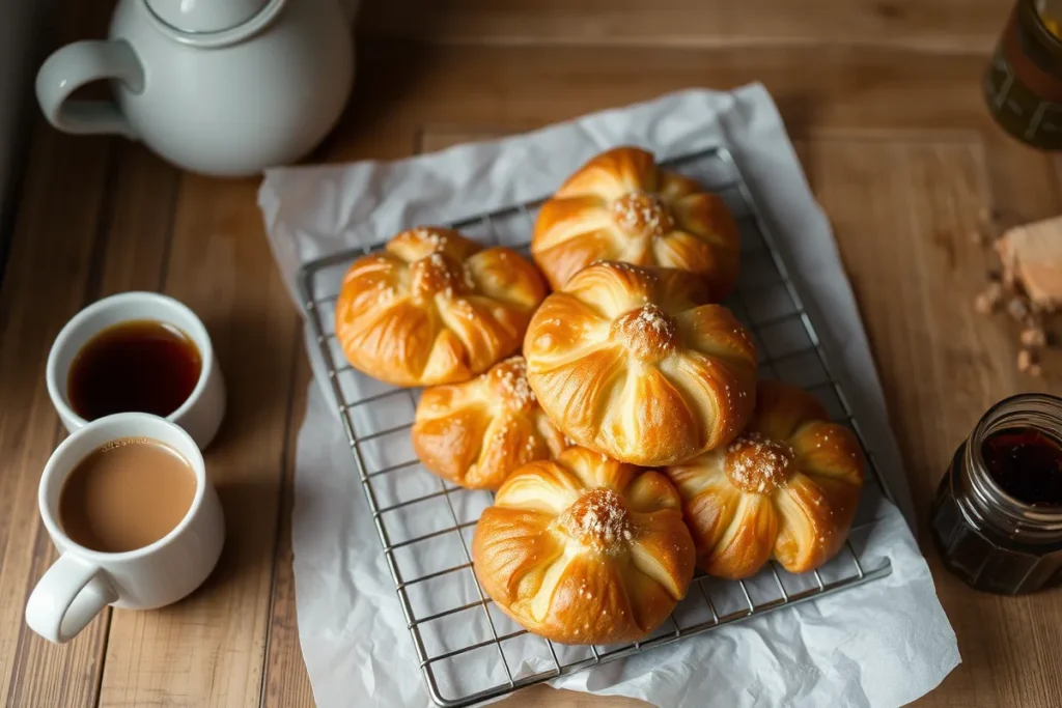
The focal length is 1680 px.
**Question:** Can you estimate how far the golden baked bun at column 640, row 364 is from the stack of pastry at column 604, row 402? Answer in inches. Digits only.
**Answer:** 0.9

**Question:** Depth estimate for the sugar crystal topping at column 598, row 520, please. Answer in inches. Digits only.
**Answer:** 27.8

**Question:** How far back from the lens is the white ceramic cup at column 128, row 568? Answer in inches. Digits only.
**Answer:** 28.2

**Question:** Give me the range from the camera to the stack of pastry at column 604, row 402. Answer in inches. Digits only.
**Answer:** 28.4

**Question:** Let me know the depth of the golden baked bun at column 640, row 364. Answer in inches. Digits only.
**Answer:** 28.2

**Question:** Can you tell how far the point at column 163, row 480 is from the camera? Answer in inches. Digits only.
**Answer:** 29.4

